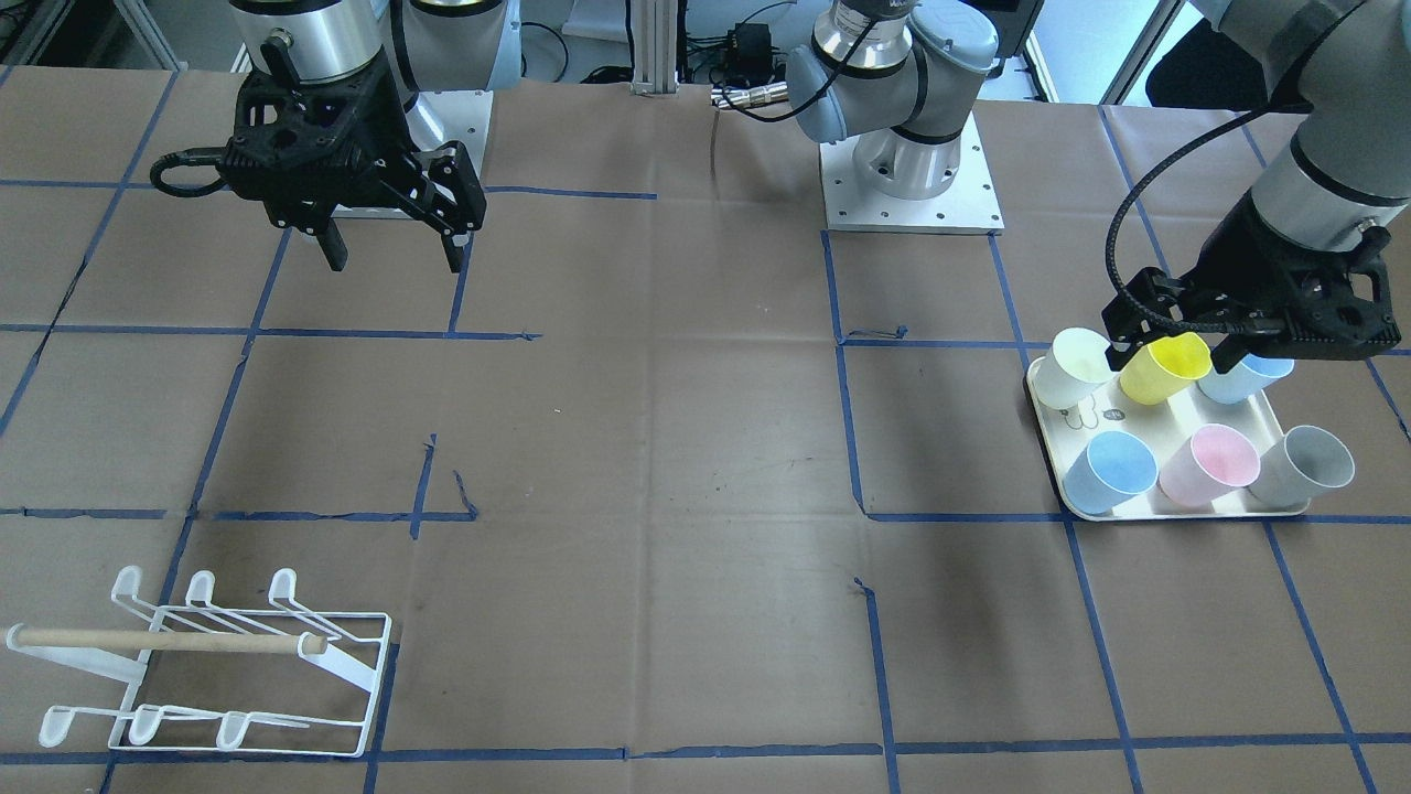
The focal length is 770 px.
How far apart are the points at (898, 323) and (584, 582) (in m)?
0.515
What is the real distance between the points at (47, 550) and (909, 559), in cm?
91.2
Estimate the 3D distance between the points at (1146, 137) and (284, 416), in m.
1.306
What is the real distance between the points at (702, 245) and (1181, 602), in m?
0.713
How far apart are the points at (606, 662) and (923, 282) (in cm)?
63.6
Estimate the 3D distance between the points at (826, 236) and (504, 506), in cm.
57.0
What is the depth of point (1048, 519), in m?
0.872
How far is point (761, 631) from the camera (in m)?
0.797
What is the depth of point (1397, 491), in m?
0.913
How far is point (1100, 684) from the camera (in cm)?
78.7
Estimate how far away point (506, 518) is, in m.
0.845
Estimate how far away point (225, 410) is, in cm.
89.6
